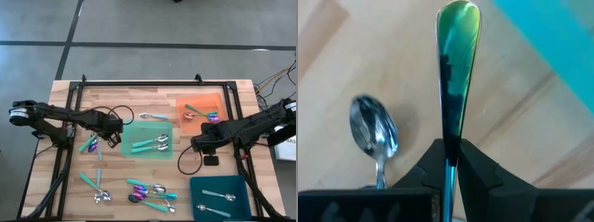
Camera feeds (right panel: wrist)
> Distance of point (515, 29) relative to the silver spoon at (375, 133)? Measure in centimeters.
~12.8 cm
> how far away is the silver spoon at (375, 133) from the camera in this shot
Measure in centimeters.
It's about 14.7 cm away.
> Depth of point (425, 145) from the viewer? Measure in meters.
I'd estimate 0.166 m.
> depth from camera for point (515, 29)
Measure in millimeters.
It's 147 mm away.
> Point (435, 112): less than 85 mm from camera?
nope
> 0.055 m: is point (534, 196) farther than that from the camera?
nope
